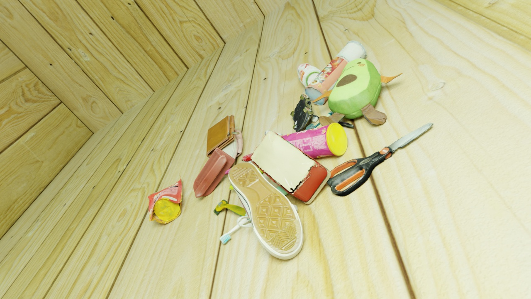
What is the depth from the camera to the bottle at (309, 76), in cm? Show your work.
Opposite edges: (317, 67), (302, 84)
Physical size parallel to the image plane ≈ 7.2 cm
Size in the image = √((317 - 302)² + (84 - 67)²) = 23 px
Focal length ≈ 380 px
Depth = focal length · physical size / size in the image = 380 · 7.2 / 23 = 119.0 cm
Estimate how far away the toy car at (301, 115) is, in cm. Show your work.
Opposite edges: (310, 99), (293, 128)
Physical size parallel to the image plane ≈ 9.2 cm
Size in the image = √((310 - 293)² + (128 - 99)²) = 34 px
Depth = focal length · physical size / size in the image = 380 · 9.2 / 34 = 102.8 cm
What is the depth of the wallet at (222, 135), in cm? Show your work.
Opposite edges: (233, 115), (208, 156)
Physical size parallel to the image plane ≈ 14.7 cm
Size in the image = √((233 - 208)² + (156 - 115)²) = 48 px
Depth = focal length · physical size / size in the image = 380 · 14.7 / 48 = 116.4 cm
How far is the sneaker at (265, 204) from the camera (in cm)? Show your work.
Opposite edges: (244, 161), (291, 258)
Physical size parallel to the image plane ≈ 21.3 cm
Size in the image = √((291 - 244)² + (258 - 161)²) = 108 px
Depth = focal length · physical size / size in the image = 380 · 21.3 / 108 = 74.9 cm
